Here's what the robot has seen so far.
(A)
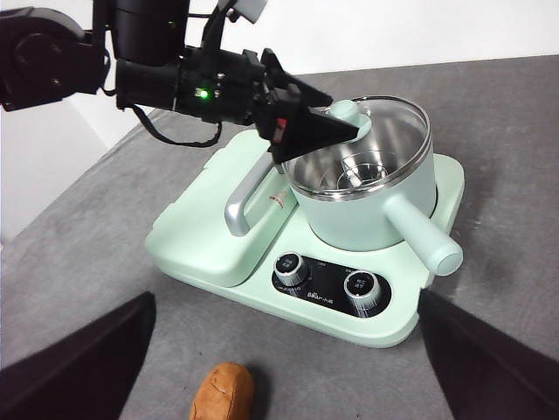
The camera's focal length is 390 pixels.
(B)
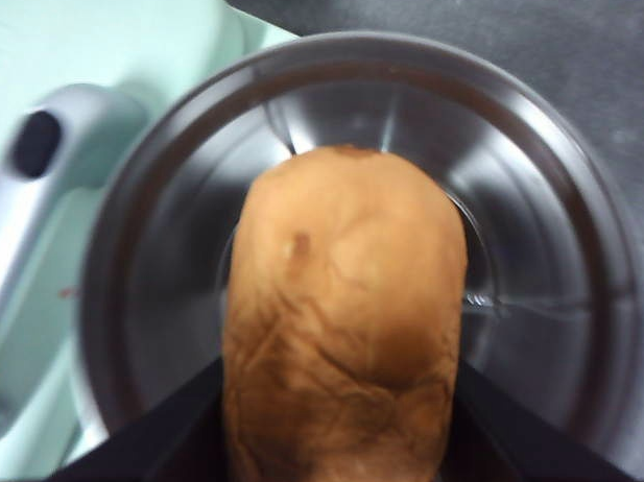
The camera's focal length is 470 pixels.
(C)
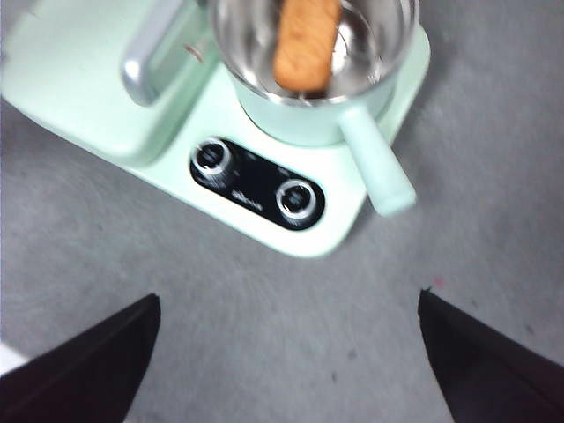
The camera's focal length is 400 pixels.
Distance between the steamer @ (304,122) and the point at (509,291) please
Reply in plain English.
About 25.5 centimeters apart.
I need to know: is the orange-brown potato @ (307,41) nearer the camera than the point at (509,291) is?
Yes.
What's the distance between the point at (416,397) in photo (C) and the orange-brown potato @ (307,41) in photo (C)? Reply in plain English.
Estimated: 32.0 centimeters.
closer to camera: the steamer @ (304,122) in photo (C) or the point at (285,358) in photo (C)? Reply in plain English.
The steamer @ (304,122) in photo (C) is nearer the lens.
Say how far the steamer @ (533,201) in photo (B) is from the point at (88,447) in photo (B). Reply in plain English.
~22.0 centimeters
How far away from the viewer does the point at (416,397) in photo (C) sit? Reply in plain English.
I'd say 36.3 centimeters.
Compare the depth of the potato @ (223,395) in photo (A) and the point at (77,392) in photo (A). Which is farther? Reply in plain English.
The potato @ (223,395) in photo (A) lies farther out.
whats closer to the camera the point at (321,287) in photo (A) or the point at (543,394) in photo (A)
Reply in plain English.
The point at (543,394) in photo (A) sits closer.
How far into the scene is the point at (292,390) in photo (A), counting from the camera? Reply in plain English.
Looks like 40.2 centimeters.
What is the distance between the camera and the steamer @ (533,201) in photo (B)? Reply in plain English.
13.2 centimeters from the camera.
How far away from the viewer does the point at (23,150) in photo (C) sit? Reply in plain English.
Estimated at 44.5 centimeters.
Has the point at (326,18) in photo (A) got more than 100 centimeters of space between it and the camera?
No.
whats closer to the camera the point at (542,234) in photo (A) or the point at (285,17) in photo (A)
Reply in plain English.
The point at (542,234) in photo (A), by the look of it.
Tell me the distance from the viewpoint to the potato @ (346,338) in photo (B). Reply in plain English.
Approximately 7.4 centimeters.
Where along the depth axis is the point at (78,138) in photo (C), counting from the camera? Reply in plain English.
The point at (78,138) in photo (C) sits about 35.8 centimeters away.
